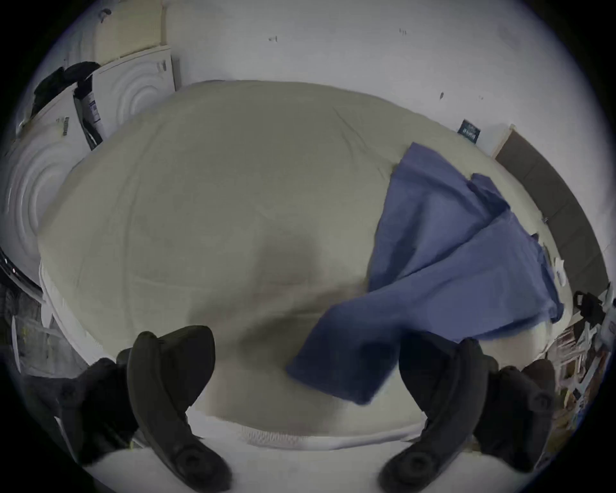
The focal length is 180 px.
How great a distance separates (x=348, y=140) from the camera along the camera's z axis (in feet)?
0.924

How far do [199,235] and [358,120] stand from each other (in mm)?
432

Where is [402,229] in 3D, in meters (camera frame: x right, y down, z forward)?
(0.104, -0.020, 0.184)

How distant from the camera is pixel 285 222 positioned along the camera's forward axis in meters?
0.170

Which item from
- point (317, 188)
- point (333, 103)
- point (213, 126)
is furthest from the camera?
point (333, 103)

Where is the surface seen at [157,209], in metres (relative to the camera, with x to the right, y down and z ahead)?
(-0.176, -0.044, 0.162)

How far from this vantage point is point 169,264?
5.29 inches

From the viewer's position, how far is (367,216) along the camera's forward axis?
187 mm

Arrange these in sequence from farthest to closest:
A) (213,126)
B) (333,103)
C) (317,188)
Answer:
(333,103) > (213,126) > (317,188)

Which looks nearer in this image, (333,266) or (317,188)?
(333,266)

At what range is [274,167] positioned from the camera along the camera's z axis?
213 millimetres

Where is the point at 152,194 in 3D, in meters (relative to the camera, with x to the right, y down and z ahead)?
(-0.203, -0.069, 0.173)

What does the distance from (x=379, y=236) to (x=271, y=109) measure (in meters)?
0.385

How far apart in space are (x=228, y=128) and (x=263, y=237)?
0.261m

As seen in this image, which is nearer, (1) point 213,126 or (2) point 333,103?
(1) point 213,126

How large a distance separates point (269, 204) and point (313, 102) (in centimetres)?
44.1

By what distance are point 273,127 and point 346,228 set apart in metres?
0.245

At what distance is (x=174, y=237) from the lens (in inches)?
5.82

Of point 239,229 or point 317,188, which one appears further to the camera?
point 317,188

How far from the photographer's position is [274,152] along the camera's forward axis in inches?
9.15

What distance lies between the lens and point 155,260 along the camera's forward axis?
5.26 inches

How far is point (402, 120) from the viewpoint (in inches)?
18.80

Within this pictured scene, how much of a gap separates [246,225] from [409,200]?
0.642 feet
